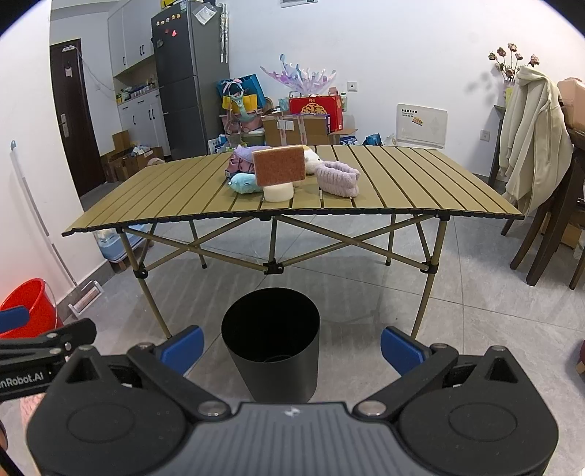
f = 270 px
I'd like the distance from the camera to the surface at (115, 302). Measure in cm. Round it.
106 centimetres
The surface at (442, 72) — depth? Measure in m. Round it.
1.54 metres
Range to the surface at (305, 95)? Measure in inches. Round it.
80 inches
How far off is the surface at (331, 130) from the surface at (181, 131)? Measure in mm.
1475 millimetres
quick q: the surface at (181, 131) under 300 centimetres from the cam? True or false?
true
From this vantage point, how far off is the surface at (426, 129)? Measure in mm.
1893 millimetres
